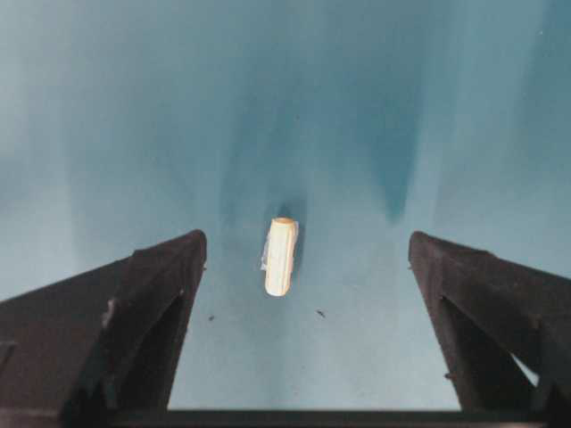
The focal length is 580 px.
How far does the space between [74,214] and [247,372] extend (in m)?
0.08

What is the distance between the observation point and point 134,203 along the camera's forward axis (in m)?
0.19

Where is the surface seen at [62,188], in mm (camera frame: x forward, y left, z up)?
(186, 70, 11)

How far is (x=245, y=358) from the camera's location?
0.664 ft

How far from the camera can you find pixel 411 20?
0.17 m

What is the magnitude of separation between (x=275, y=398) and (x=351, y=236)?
0.07m

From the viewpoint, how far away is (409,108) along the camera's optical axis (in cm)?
18.0

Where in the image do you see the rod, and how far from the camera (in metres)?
(281,257), 0.182 metres

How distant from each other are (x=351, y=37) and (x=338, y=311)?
9.0 centimetres

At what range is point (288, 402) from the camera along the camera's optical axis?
0.21m

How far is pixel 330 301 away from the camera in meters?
0.20

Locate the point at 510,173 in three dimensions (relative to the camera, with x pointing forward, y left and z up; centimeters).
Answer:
(18.8, -7.4, 1.6)

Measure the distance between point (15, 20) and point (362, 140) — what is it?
10.9 centimetres

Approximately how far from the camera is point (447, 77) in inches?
7.02

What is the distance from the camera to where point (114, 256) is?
0.19 m
